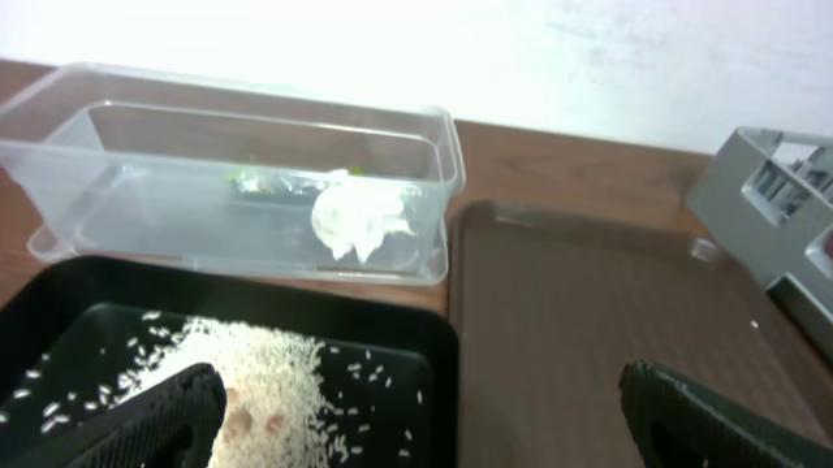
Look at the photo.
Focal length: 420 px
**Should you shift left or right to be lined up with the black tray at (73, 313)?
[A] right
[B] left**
[B]

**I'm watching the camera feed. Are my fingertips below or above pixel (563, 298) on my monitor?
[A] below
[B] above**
[A]

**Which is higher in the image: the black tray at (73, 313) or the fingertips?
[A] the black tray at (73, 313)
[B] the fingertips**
[A]

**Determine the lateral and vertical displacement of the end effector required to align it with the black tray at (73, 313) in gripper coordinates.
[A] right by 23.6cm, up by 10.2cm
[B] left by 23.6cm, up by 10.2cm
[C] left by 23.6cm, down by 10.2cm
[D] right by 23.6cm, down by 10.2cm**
[C]

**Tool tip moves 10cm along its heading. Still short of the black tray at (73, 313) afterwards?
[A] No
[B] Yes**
[B]

